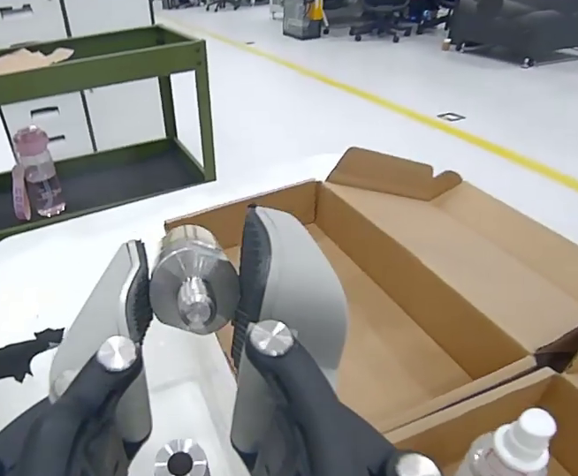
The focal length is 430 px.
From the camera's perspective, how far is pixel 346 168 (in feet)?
1.892

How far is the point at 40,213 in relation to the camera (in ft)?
3.232

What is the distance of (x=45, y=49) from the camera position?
96.1 centimetres

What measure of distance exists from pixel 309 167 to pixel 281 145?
1.649 metres

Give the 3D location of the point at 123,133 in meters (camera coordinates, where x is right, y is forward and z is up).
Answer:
(-0.869, 2.081, 0.543)

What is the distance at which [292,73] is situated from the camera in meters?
3.548

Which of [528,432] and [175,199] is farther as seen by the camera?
[175,199]

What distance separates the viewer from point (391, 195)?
0.621 meters

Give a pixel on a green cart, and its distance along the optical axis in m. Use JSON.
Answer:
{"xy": [29, 86], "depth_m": 0.718}

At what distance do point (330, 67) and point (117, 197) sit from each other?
3068 millimetres

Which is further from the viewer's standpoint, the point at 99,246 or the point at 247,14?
the point at 247,14

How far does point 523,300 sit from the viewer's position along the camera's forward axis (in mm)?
439

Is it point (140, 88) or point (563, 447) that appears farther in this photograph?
point (140, 88)

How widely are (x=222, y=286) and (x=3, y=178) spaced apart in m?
1.261

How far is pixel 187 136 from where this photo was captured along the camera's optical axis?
2.480 metres

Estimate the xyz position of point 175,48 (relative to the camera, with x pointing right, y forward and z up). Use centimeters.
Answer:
(-23.1, 82.0, 38.2)

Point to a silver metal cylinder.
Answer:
(191, 294)

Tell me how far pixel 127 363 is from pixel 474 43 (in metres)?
4.560

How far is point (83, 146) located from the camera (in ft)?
6.591
